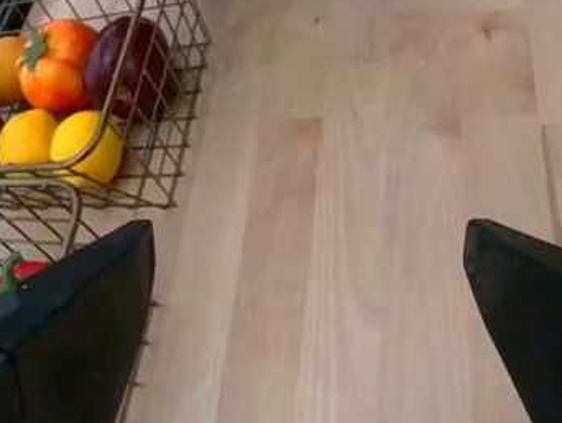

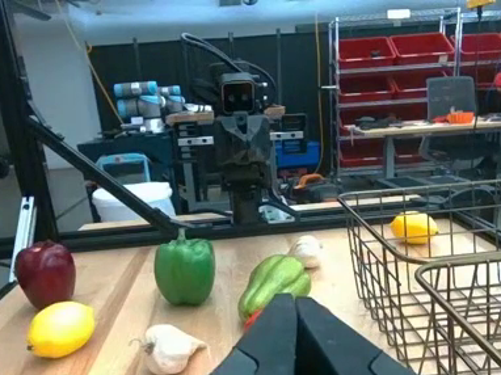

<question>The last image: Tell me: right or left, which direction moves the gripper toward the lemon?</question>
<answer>left</answer>
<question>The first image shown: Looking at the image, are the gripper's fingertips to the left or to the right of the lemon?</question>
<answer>right</answer>
